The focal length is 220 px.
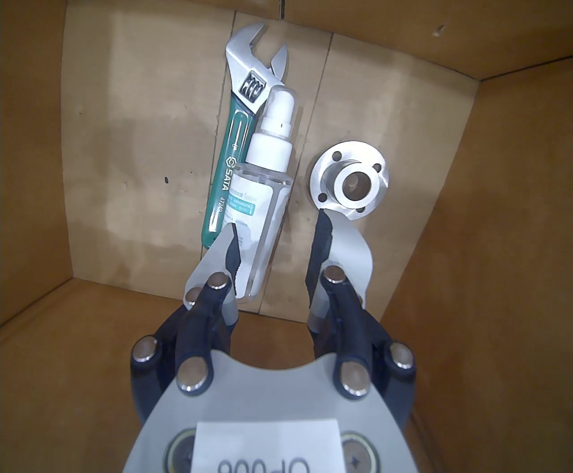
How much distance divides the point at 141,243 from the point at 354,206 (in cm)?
17.4

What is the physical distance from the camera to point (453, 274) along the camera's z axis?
136 mm

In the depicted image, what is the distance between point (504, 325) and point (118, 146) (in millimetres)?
268

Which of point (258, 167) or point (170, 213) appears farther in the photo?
point (170, 213)

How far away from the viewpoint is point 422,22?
102mm

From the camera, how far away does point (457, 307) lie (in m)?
0.130

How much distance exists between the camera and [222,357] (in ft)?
0.202

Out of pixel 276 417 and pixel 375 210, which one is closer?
pixel 276 417

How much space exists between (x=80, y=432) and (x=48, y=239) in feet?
0.451

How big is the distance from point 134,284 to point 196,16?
21.5 centimetres

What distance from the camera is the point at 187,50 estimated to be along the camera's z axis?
139 mm

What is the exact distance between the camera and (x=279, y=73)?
137mm

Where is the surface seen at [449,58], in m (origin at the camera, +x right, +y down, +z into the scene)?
(0.113, -0.110, 0.127)

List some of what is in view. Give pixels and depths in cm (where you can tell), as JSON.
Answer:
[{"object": "clear spray bottle", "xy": [263, 187]}, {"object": "green-handled wrench", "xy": [233, 148], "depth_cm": 14.5}, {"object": "round metal flange", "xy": [349, 178], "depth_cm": 14.8}]

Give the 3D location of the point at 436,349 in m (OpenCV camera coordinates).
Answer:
(0.111, 0.085, 0.140)

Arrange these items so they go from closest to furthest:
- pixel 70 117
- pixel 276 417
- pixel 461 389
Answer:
pixel 276 417, pixel 461 389, pixel 70 117

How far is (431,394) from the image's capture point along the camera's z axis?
0.438ft

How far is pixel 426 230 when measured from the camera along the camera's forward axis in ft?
0.565
